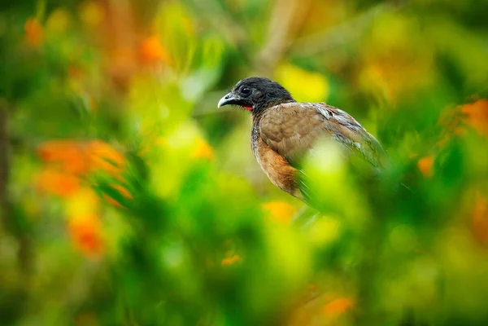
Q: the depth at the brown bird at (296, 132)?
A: Roughly 46.1 inches
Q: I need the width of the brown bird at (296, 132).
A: Roughly 4.6 inches
